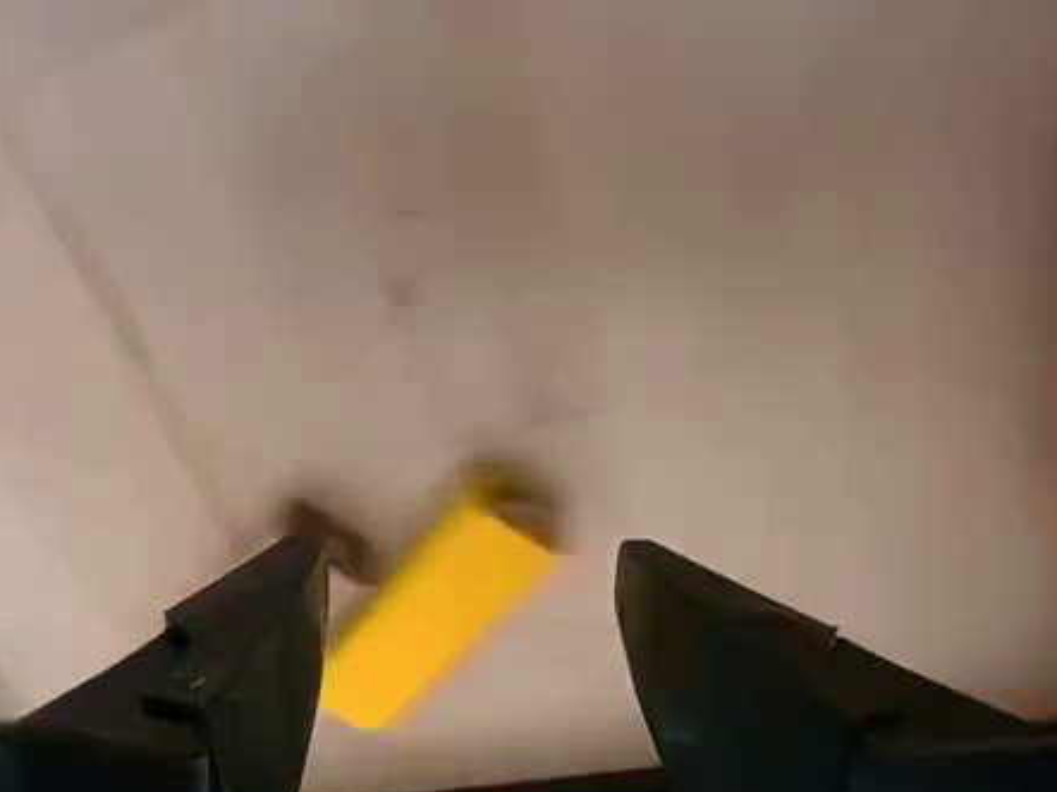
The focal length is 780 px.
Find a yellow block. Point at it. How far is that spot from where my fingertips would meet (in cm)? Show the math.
Where the fingertips would meet: at (494, 574), depth ~ 11.0 cm
Yellow block: at (477, 563), depth ~ 16.1 cm
Ahead = object depth - fingertip depth = 16.1 - 11.0 = 5.1 cm
Right of the fingertips ~ 0.1 cm
Down from the fingertips ~ 0.7 cm
Straight-line distance = sqrt(ahead**2 + right**2 + down**2) = sqrt(5.1**2 + 0.1**2 + 0.7**2) = 5.1 cm
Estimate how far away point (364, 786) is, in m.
0.23
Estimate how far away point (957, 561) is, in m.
0.16
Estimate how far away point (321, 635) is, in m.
0.10
